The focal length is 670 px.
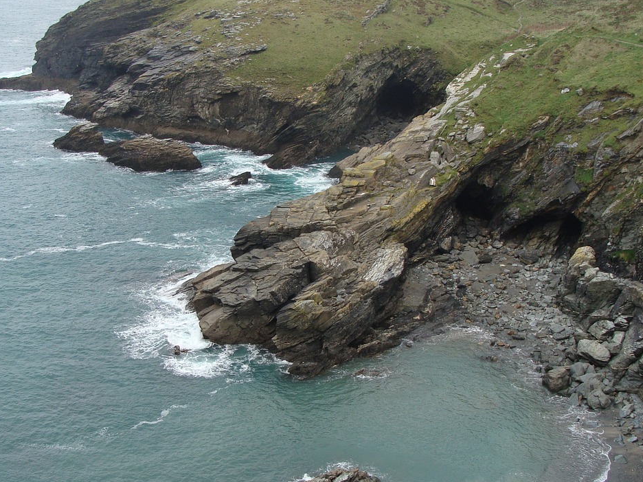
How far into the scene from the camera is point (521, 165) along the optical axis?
76.1 m

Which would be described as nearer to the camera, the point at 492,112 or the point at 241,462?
the point at 241,462

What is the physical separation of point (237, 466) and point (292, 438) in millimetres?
4658

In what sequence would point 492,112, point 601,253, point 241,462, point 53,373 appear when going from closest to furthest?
1. point 241,462
2. point 53,373
3. point 601,253
4. point 492,112

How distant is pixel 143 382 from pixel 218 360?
6513mm

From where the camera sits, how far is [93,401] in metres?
51.3

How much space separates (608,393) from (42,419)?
42.5 m

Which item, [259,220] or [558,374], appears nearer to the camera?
[558,374]

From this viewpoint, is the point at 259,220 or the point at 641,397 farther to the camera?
the point at 259,220

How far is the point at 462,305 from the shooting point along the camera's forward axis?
63.4 meters

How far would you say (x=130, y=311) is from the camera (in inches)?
2490

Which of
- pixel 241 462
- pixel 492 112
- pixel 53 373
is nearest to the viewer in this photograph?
pixel 241 462

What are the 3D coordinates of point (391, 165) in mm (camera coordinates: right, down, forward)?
(7677, -8240, 74805)

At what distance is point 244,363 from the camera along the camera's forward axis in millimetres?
56264

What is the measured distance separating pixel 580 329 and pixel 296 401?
25.3 m

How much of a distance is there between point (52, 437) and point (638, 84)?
68.7 metres

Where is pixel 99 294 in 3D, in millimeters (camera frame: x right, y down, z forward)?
(-22322, 5347, 66368)

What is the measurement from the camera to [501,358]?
56.7m

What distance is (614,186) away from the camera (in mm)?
68355

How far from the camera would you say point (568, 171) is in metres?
73.0

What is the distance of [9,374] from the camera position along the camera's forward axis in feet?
177

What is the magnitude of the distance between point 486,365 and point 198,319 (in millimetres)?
25308

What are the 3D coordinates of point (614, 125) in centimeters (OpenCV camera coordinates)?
(3094, -1222, 7366)
